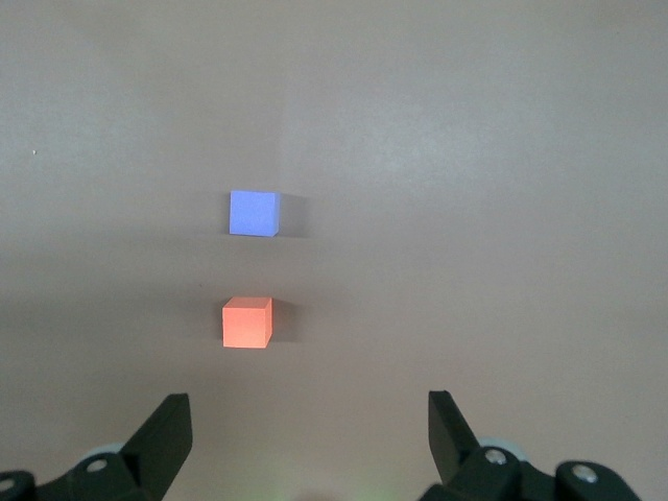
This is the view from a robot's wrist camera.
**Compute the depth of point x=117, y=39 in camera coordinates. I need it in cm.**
Estimated at 58.0 centimetres.

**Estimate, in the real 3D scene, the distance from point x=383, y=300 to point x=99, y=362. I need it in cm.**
Roughly 48.0 centimetres.

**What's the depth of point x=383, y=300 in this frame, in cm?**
Its depth is about 64.1 centimetres.

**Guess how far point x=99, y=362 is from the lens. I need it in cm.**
Roughly 66.5 centimetres from the viewpoint.

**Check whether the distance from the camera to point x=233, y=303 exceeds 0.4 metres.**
yes

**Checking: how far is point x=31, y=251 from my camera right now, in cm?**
Close to 63.4 centimetres.

